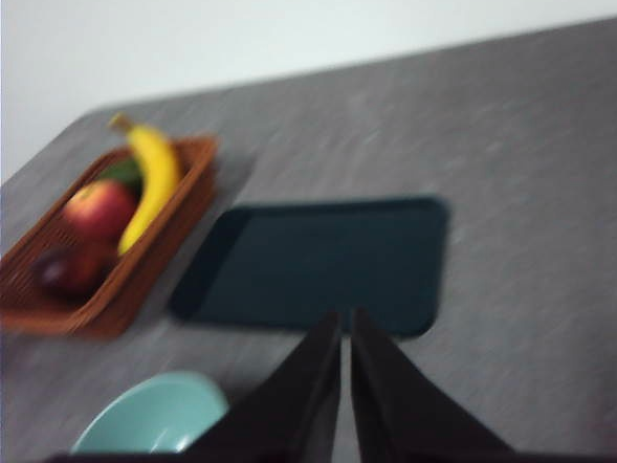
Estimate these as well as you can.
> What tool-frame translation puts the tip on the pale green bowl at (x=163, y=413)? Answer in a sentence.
Move the gripper 133 millimeters left, 194 millimeters down and 168 millimeters forward.
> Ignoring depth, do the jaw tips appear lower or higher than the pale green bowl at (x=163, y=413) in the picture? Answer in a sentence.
The jaw tips are higher in the picture.
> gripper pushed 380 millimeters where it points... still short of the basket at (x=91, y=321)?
no
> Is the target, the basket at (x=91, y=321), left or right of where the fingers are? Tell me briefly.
I'd say left.
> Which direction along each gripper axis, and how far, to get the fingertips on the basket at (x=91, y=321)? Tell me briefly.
Go 222 millimeters left, 170 millimeters down and 251 millimeters forward.
